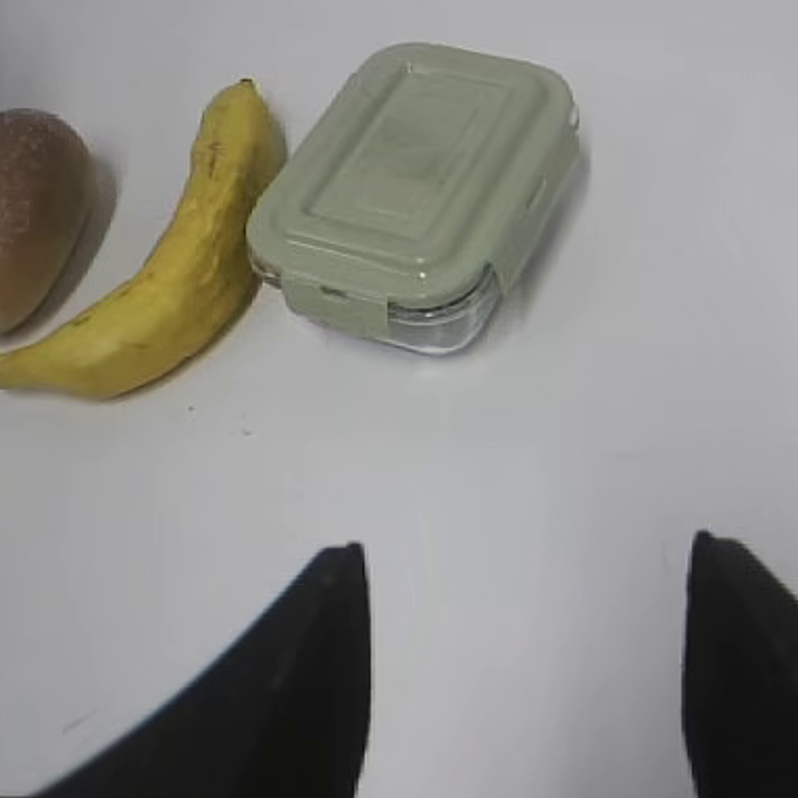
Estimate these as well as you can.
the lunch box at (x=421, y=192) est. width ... 10.8cm
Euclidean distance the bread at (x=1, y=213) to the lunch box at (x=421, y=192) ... 17.4cm
